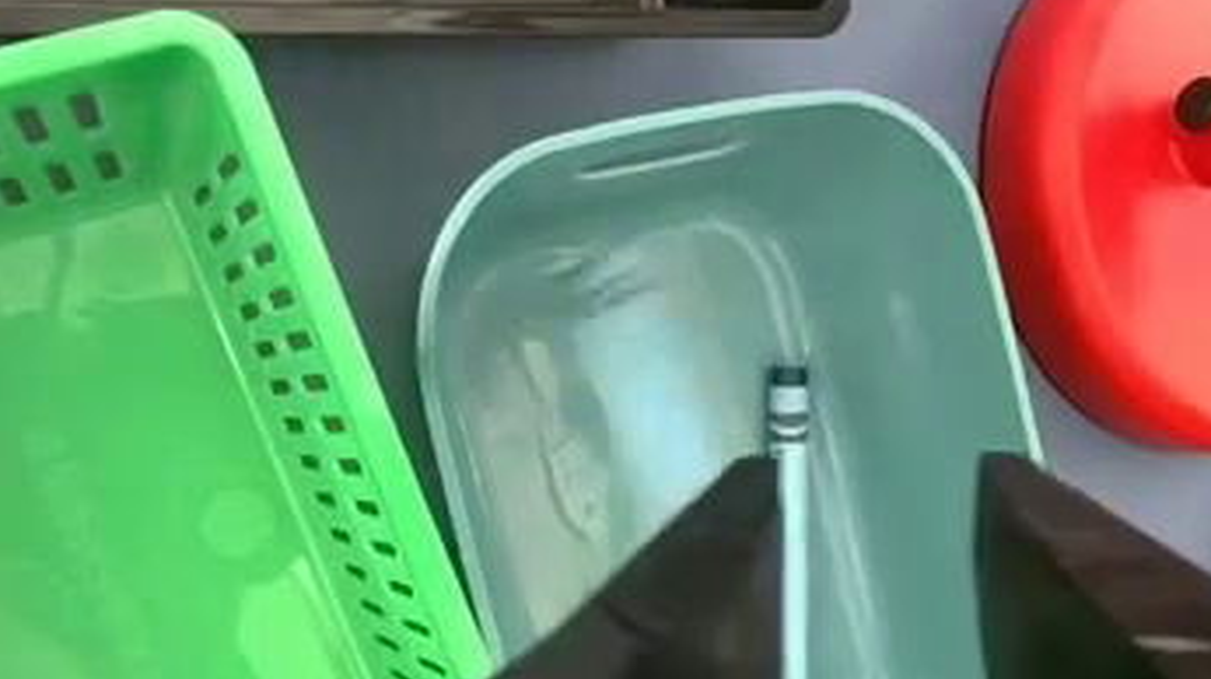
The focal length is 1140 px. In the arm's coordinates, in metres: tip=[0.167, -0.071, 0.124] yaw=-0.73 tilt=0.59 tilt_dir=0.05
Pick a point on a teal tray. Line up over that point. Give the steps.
Teal tray: pixel (537, 334)
Spot straight below the gripper: (537, 444)
Gap right in the image ≈ 0.001 m
Gap up in the image ≈ 0.022 m
Image right, in the arm's axes = (cos(yaw), sin(yaw)) = (cos(-0.73), sin(-0.73)) = (0.745, -0.667)
Image up, in the arm's axes = (-sin(yaw), cos(yaw)) = (0.667, 0.745)
Move = gap right × image right + gap up × image up = 0.001 × (0.745, -0.667) + 0.022 × (0.667, 0.745) = (0.015, 0.016) m
Target = tip + move = (0.167, -0.071) + (0.015, 0.016) = (0.182, -0.055) m
Length of the move = √(0.015² + 0.016²) = 0.022 m
Lined up before the move (within 0.02 m)? 0.022 ≥ 0.02, so no
